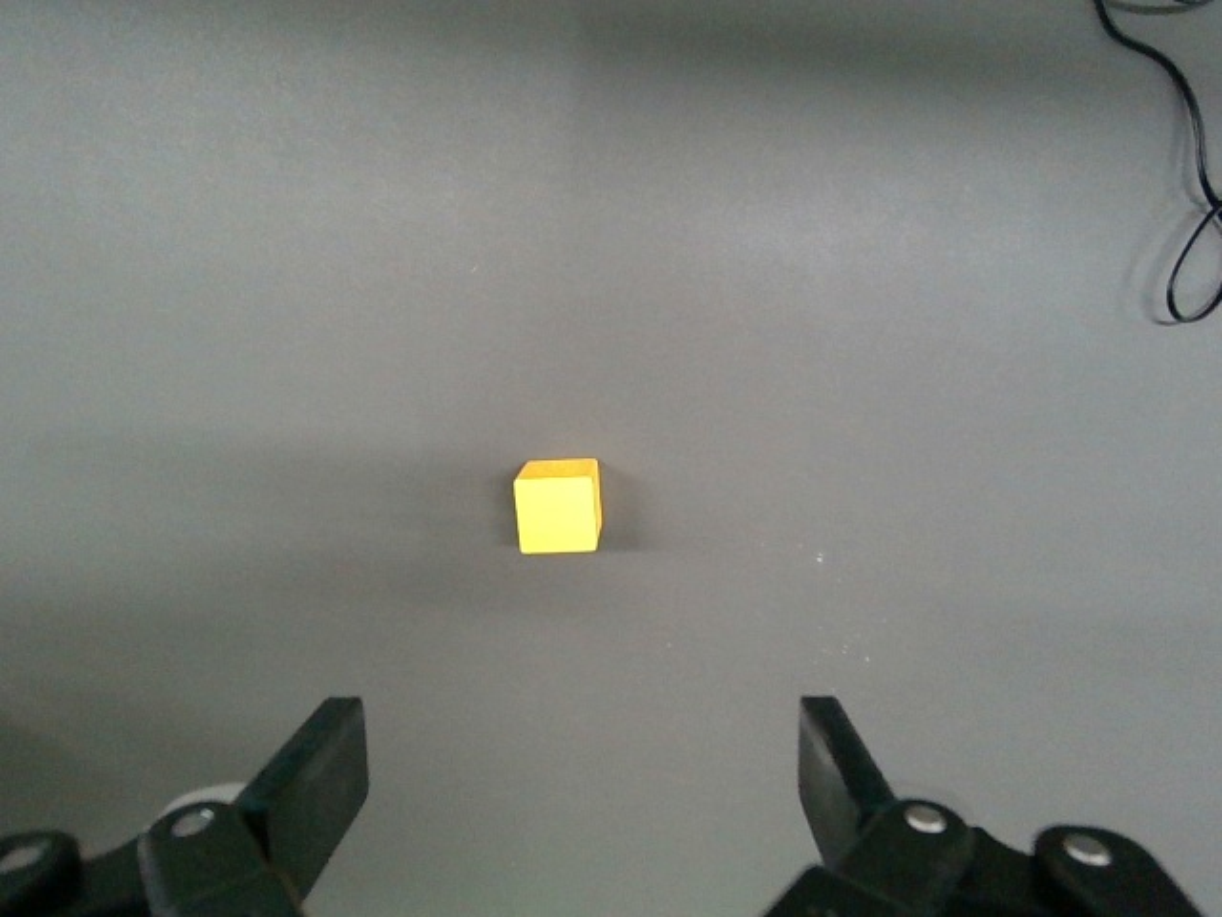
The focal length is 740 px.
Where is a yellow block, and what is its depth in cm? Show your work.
Location: (558, 497)
Opposite edges: (517, 508), (600, 504)
Apparent size = sqrt((600 - 517)**2 + (508 - 504)**2) = 83 px
True size ~ 5.4 cm
Depth = focal length * true size / apparent size = 740 * 5.4 / 83 = 48.1 cm
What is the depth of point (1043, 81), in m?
0.45
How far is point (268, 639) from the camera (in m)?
0.56
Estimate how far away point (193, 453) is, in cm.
52.6
